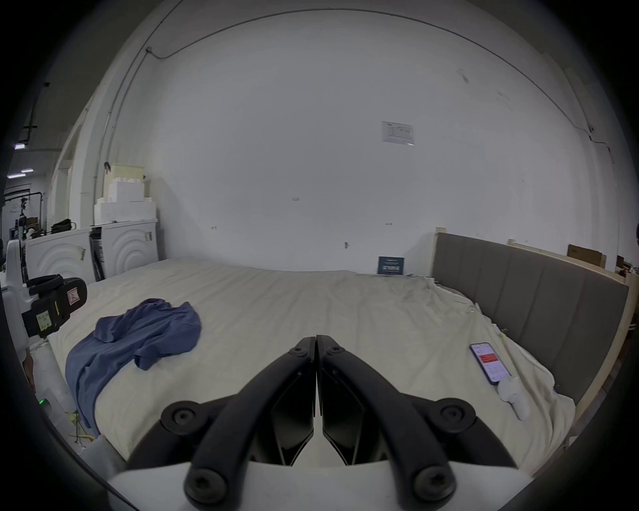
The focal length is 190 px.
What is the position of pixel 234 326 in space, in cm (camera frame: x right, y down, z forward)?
(-26.9, 22.2, 53.4)

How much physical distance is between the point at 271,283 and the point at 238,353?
1.744ft

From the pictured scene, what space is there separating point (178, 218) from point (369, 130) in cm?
162.9

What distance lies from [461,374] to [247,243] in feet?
4.40

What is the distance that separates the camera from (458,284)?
0.75 m

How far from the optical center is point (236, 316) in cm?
59.2

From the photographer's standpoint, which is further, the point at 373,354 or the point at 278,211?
the point at 278,211

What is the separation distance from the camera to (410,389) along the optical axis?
0.32m

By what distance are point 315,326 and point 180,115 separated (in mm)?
2034

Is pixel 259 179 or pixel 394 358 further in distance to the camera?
pixel 259 179

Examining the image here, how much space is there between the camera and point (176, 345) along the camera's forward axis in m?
0.39

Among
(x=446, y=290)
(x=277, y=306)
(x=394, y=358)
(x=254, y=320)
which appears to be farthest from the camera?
(x=446, y=290)

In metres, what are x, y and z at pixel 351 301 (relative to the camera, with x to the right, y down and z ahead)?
(0.132, 0.190, 0.760)

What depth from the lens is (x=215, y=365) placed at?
36.2 centimetres

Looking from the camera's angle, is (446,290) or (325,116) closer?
(446,290)

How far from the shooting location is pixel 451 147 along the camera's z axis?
1.00m

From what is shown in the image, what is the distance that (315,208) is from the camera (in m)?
1.19

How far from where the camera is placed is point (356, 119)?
1.04m

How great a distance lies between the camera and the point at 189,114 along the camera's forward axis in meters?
1.09

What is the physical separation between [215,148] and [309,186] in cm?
81.3

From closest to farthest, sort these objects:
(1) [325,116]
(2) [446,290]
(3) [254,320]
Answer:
(3) [254,320], (2) [446,290], (1) [325,116]

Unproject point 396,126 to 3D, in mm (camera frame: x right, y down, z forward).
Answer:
(520, -880, 1025)

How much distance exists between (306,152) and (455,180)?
3.472ft
